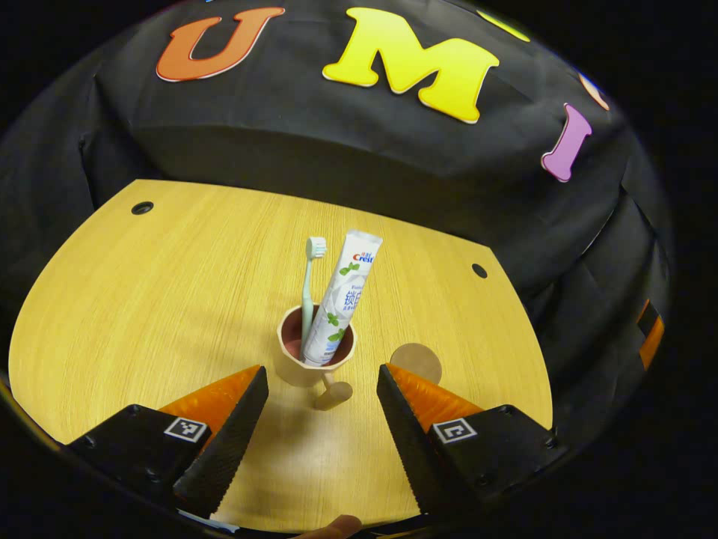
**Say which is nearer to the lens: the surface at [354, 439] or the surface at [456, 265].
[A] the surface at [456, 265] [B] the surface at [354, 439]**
[B]

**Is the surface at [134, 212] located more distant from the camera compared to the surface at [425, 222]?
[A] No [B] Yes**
[A]

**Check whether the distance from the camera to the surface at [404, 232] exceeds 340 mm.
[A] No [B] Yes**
[B]

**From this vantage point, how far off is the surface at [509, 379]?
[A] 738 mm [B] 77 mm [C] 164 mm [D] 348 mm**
[D]

